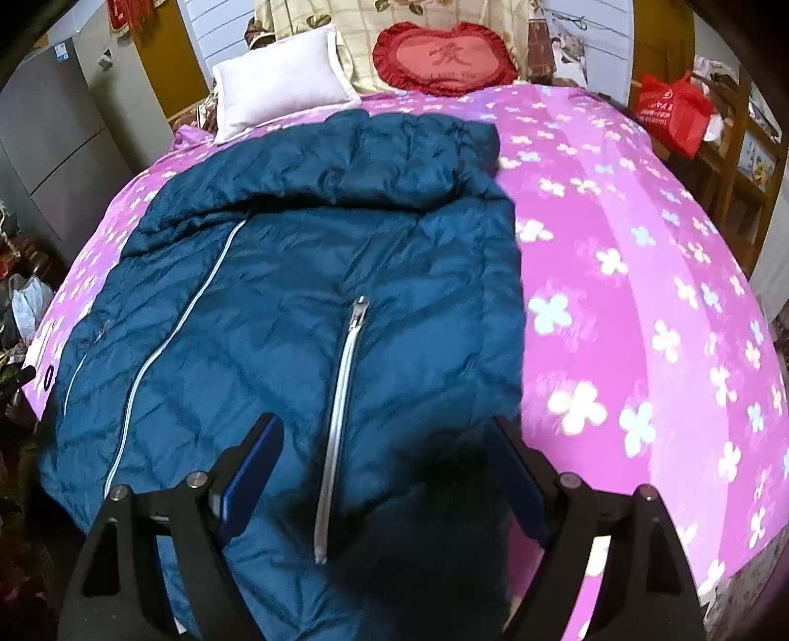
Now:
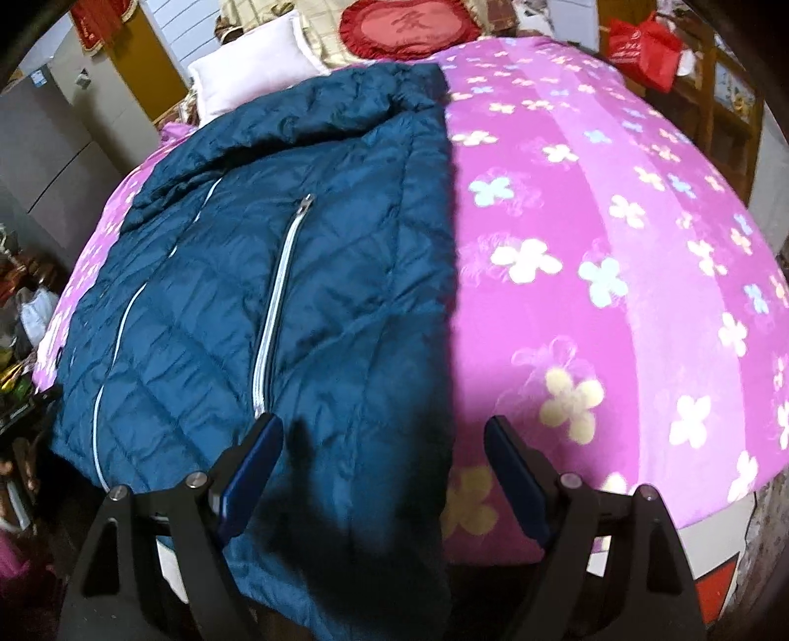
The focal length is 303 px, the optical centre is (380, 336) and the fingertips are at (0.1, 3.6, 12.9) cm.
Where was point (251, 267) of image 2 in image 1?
[298, 392]
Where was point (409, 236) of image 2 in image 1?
[485, 394]
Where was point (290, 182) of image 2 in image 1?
[335, 266]
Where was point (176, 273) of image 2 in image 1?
[198, 365]
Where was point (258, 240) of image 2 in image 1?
[303, 356]
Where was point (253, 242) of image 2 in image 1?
[298, 356]
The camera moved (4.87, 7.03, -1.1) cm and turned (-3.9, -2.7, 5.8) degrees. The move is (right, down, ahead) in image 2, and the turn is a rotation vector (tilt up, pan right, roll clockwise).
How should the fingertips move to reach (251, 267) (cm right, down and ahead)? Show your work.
Same point in image 1: (298, 392)
Lens distortion: too large to triangulate
Depth ≈ 18.2 cm
Right of the camera ≈ -8.5 cm
Down from the camera ≈ -4.6 cm
Offset = (right, down, depth) − fingertips = (-8.5, -4.6, 18.2) − (0.1, 3.6, 12.9) = (-8.6, -8.2, 5.3) cm
Would closing now pinch that exact spot? no
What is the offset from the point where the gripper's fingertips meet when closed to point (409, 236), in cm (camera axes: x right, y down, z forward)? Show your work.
Same point in image 1: (485, 394)
Lens distortion: small
With the camera's turn undone = (485, 394) rotated by (3.9, 2.7, -5.8) degrees = (505, 362)
Parallax in y = 362 − 236 = 126 px
Pixels from centre = 362 − 336 = 26 px
Depth = (focal length × move down − pixels from centre × move ahead) / parallax = (303 × 7.03 − 26 × (-1.1)) / 126 = (2130.09 − (-28.6)) / 126 = 2158.69 / 126 = 17.1 cm
Right of the camera ≈ 1.7 cm
Down from the camera ≈ -5.9 cm
Offset = (right, down, depth) − fingertips = (1.7, -5.9, 17.1) − (0.1, 3.6, 12.9) = (1.6, -9.5, 4.2) cm
Would closing now pinch that exact spot? no
